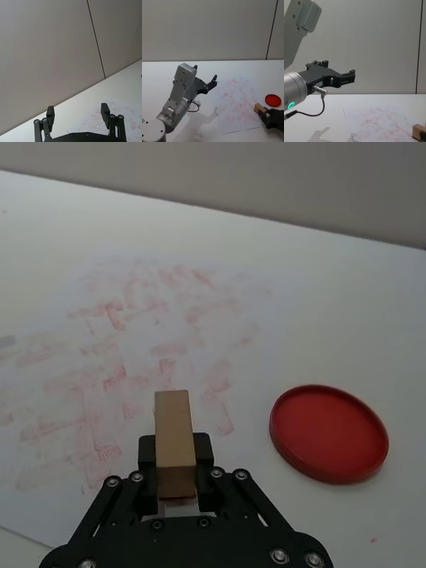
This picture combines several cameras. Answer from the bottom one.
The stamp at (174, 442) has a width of 2 cm.
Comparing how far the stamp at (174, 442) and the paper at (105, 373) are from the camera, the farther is the paper.
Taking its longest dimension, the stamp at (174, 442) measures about 5 cm.
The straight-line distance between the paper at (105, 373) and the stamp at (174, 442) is 10 cm.
